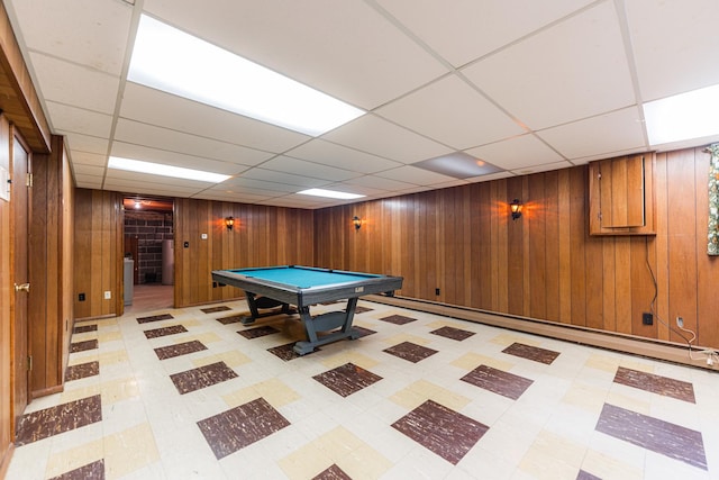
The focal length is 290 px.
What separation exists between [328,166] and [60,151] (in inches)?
104

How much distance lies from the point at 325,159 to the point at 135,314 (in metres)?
4.94

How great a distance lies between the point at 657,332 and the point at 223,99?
5.18 metres

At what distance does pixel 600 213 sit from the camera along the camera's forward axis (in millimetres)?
3701

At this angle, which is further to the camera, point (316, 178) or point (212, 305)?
point (212, 305)

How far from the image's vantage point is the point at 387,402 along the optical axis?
246 centimetres

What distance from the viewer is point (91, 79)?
1.79 meters

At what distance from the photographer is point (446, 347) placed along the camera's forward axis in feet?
12.2

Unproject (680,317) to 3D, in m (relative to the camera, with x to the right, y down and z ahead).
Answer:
(3.66, 0.89, 3.31)

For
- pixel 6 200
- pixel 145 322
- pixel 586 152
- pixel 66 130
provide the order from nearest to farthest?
pixel 6 200 < pixel 66 130 < pixel 586 152 < pixel 145 322

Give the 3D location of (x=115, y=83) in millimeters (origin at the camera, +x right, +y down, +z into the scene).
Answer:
(-1551, -991, 1839)

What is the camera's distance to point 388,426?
215 centimetres

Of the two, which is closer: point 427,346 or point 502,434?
point 502,434

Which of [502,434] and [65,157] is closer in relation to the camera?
[502,434]

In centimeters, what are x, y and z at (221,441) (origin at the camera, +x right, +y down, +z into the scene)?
(-94, 138, 199)

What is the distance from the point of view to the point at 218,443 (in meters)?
1.96

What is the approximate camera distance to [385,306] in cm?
609

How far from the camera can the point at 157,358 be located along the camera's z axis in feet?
11.1

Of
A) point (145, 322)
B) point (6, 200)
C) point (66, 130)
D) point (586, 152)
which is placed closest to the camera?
point (6, 200)

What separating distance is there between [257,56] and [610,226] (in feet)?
14.1

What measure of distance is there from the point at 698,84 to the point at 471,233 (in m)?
3.43

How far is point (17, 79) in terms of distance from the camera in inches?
56.5

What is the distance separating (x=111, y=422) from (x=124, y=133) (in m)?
2.41
